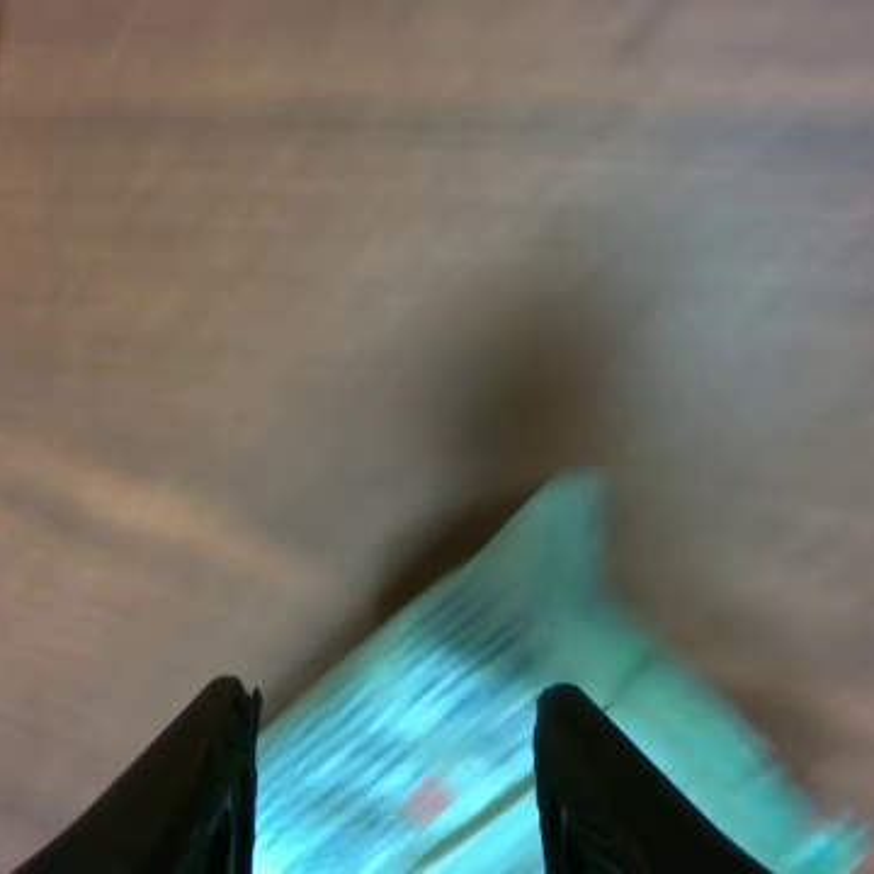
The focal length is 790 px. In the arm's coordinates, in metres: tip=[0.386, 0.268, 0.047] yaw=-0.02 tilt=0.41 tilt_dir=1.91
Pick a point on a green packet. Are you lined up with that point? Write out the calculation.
Green packet: at (399, 778)
Going straight down, the gripper lands at: (456, 613)
Error right in the image ≈ -0.009 m
Error up in the image ≈ -0.029 m
Image right, in the arm's axes = (cos(yaw), sin(yaw)) = (cos(-0.02), sin(-0.02)) = (1.000, -0.020)
Image up, in the arm's axes = (-sin(yaw), cos(yaw)) = (0.020, 1.000)
Move = error right × image right + error up × image up = -0.009 × (1.000, -0.020) + (-0.029) × (0.020, 1.000) = (-0.010, -0.029) m
Target = tip + move = (0.386, 0.268) + (-0.010, -0.029) = (0.376, 0.239) m
Distance to move = √((-0.010)² + (-0.029)²) = 0.031 m
Lined up (within 0.02 m)? 0.031 ≥ 0.02, so no
